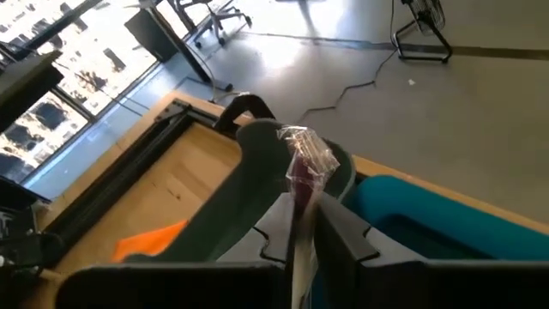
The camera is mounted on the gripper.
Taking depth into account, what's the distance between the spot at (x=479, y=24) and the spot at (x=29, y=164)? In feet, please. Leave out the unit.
13.1
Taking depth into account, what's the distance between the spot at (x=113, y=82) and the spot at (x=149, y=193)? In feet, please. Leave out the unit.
10.8
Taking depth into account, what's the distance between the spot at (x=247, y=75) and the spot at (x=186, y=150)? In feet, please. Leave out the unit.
6.5
